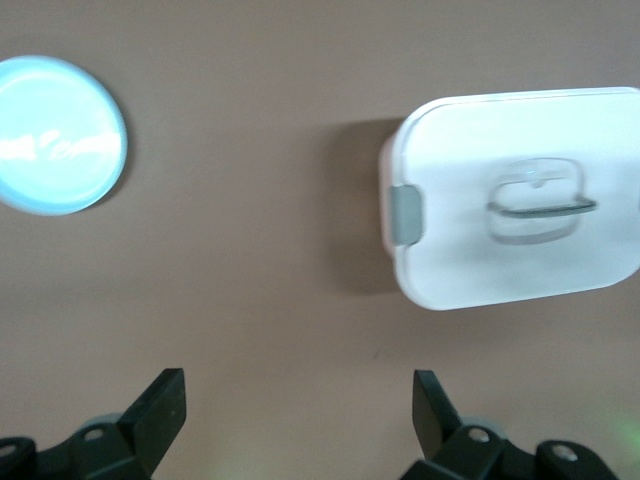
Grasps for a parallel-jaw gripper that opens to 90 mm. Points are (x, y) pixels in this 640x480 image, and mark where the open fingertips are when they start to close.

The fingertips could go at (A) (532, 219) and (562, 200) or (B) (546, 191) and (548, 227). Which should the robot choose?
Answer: B

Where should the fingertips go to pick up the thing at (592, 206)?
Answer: [[547, 221], [548, 197]]

